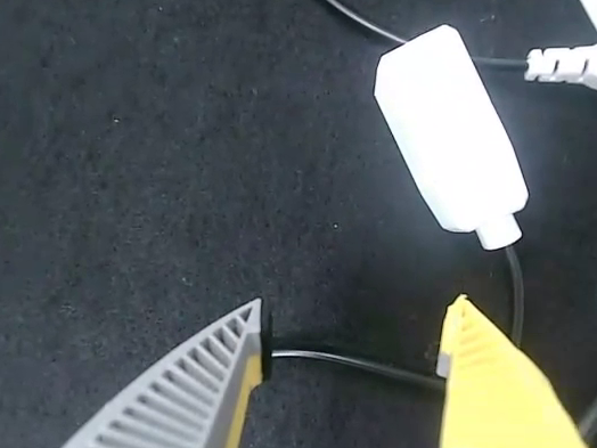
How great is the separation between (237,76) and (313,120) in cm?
2.7

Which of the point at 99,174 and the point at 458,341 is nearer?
the point at 458,341

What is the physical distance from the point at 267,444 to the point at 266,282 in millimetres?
47

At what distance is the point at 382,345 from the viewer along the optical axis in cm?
15.1

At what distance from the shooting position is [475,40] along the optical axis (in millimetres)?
155

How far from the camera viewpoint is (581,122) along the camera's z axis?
151 millimetres

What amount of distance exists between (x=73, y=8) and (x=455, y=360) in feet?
0.51

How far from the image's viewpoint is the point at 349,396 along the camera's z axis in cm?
15.1

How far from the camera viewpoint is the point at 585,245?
148mm

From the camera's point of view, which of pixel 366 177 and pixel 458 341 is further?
pixel 366 177

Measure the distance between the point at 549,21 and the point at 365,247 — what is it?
85 mm

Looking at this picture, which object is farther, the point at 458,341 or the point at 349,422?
the point at 349,422

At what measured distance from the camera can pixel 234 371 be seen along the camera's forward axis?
4.01 inches

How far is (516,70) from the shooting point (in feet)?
0.50

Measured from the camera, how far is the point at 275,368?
0.502ft

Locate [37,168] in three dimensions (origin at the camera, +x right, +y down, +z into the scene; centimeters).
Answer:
(-8.3, -1.8, 16.5)

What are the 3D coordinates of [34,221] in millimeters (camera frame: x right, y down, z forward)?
(-83, -1, 164)

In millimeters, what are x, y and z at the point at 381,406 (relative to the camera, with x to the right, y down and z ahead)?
(24, 53, 150)

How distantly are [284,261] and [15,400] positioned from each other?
9.5 centimetres

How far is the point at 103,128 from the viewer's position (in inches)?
6.44

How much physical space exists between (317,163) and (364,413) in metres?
0.07
